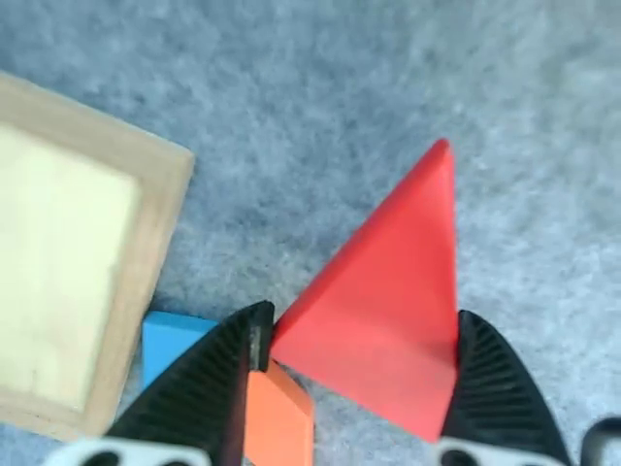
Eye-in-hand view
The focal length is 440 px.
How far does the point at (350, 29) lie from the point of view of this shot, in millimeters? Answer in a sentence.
The point at (350, 29) appears at a camera distance of 110 millimeters.
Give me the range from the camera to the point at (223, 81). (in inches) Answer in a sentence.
The camera is separated from the point at (223, 81) by 4.6 inches.
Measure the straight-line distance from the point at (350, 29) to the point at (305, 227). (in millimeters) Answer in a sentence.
Between the point at (350, 29) and the point at (305, 227), the distance is 55 millimeters.
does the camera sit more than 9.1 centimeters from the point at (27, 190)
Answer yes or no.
Yes.
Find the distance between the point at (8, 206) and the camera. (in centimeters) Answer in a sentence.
Looking through the camera, the point at (8, 206) is about 13.0 centimeters away.
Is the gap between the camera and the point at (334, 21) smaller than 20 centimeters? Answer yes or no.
Yes.
